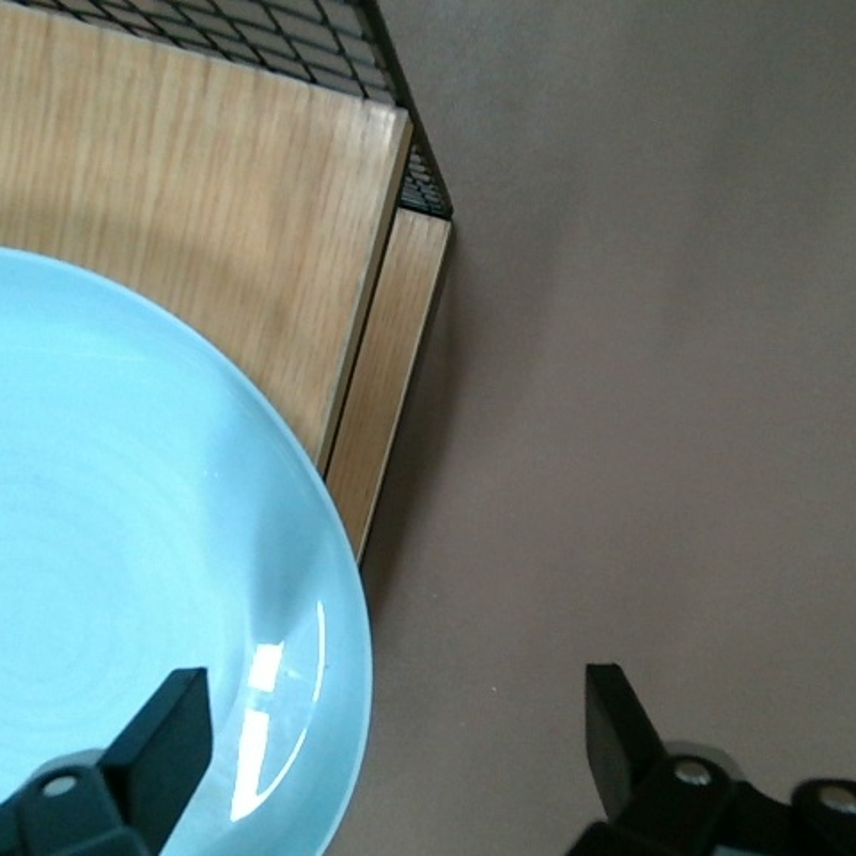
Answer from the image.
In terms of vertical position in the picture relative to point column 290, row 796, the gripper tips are further up.
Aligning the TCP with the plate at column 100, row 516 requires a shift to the left.
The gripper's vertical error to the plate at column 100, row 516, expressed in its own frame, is 0.038 meters up.
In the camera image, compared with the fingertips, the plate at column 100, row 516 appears higher.
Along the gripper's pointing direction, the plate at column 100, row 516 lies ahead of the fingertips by 0.010 meters.
